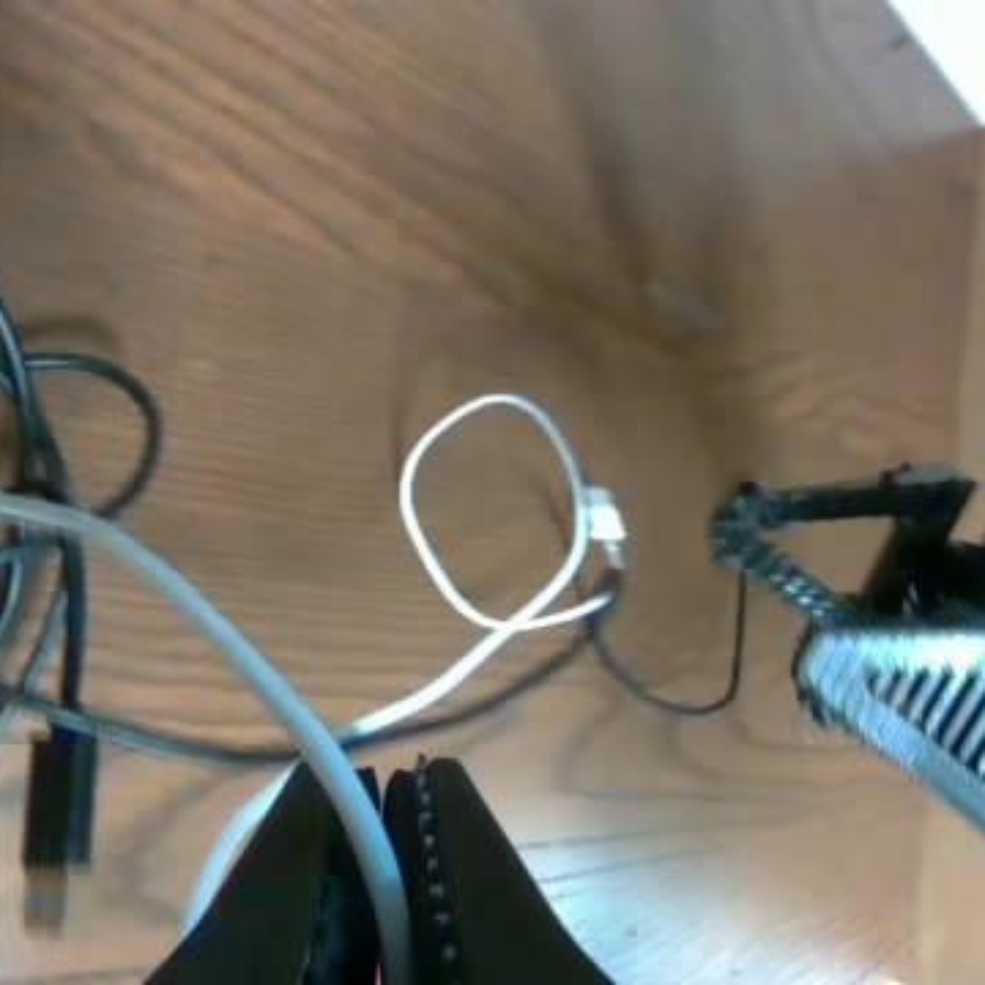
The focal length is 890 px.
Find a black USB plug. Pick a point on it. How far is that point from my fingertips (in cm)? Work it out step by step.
Where the fingertips would meet: at (372, 808), depth ≈ 9.5 cm
Black USB plug: at (61, 753), depth ≈ 27.4 cm
Forward = object depth − fingertip depth = 27.4 − 9.5 = 17.9 cm
Right of the fingertips ≈ -9.8 cm
Down from the fingertips ≈ 4.7 cm
Total distance = √(forward² + right² + down²) = √(17.9² + (-9.8)² + 4.7²) = 20.9 cm
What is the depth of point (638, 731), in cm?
49.4
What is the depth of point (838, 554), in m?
0.616
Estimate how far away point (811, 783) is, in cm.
65.8
